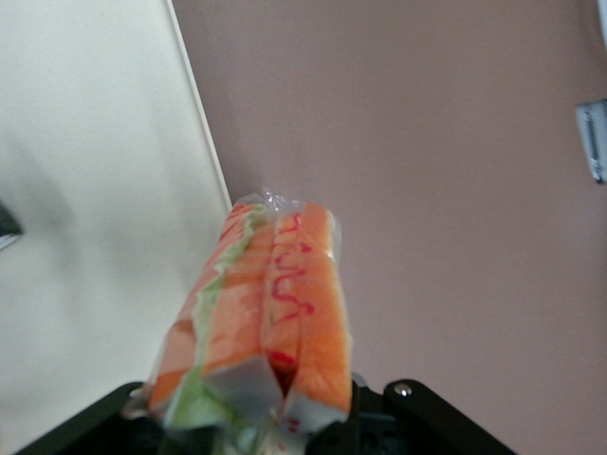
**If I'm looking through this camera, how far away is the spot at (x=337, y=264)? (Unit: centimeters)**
Approximately 29.5 cm.

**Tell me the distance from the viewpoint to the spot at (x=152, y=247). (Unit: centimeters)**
Approximately 26.6 cm.

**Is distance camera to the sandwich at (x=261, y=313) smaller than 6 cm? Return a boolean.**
False

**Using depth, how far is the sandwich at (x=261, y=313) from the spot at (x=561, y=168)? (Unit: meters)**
Approximately 0.366 m.

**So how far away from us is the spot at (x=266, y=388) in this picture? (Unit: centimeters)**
Approximately 8.1 cm.

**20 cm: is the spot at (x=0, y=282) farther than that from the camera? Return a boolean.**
True

